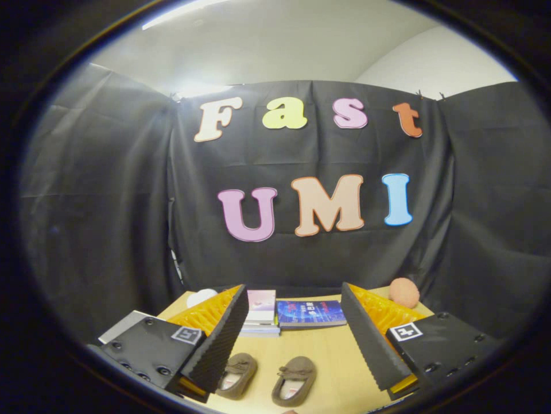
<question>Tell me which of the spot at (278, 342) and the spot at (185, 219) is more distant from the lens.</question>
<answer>the spot at (185, 219)</answer>
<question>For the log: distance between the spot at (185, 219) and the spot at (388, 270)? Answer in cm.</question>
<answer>119.0 cm</answer>
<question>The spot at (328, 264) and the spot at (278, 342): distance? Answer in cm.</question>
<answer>54.5 cm</answer>
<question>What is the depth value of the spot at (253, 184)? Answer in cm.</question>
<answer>94.5 cm</answer>
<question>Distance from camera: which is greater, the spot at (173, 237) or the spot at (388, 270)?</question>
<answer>the spot at (173, 237)</answer>
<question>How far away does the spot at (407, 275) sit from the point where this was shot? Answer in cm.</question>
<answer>83.7 cm</answer>
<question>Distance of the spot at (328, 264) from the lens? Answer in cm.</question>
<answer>91.0 cm</answer>
